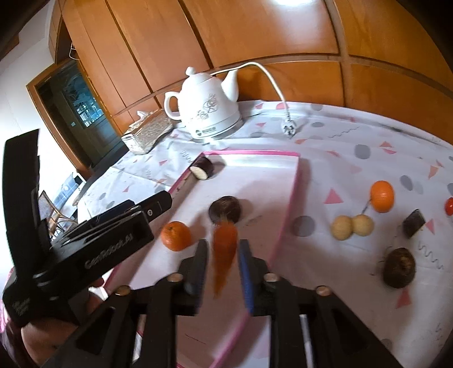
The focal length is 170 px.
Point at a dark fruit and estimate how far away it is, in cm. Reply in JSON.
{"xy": [224, 209], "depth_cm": 21.9}
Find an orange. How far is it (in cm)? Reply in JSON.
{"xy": [175, 234], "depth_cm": 20.5}
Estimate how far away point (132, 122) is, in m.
0.993
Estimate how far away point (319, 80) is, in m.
0.301
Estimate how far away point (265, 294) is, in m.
0.072
